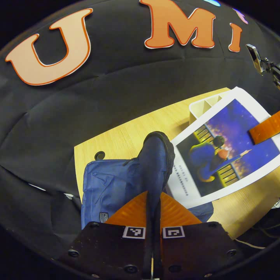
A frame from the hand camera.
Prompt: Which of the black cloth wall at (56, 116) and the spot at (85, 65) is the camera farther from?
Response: The black cloth wall at (56, 116).

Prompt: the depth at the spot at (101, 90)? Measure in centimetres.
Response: It's roughly 43.6 centimetres from the lens.

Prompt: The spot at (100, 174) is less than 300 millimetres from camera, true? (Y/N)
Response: N

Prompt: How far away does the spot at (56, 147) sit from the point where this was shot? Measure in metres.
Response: The camera is 0.568 metres from the spot at (56, 147).

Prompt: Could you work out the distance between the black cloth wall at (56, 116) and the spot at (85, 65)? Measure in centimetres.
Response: Straight line: 27.4 centimetres.

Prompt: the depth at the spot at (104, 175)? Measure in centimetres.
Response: 37.8 centimetres or so.

